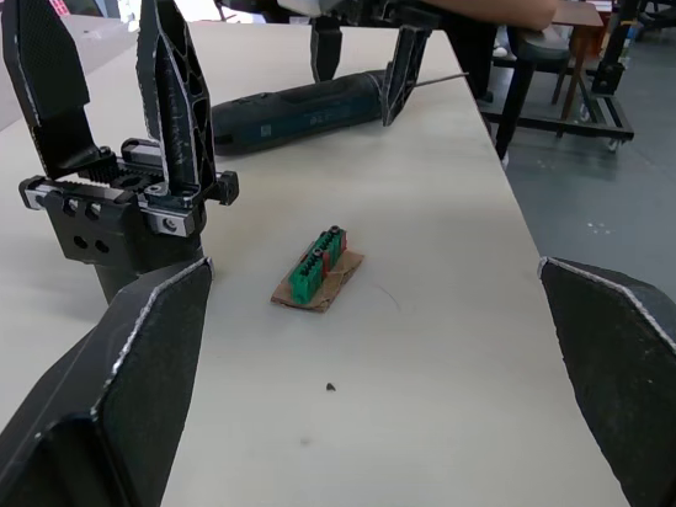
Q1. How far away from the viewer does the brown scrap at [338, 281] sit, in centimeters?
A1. I'd say 24.9 centimeters.

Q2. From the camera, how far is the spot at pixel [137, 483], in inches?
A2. That's 2.6 inches.

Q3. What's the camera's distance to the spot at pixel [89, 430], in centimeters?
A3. Approximately 5.9 centimeters.

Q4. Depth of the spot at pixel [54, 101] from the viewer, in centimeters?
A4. About 19.6 centimeters.

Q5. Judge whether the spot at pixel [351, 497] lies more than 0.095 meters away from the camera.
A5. Yep.

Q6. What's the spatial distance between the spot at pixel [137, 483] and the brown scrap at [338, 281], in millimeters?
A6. The distance is about 185 millimeters.

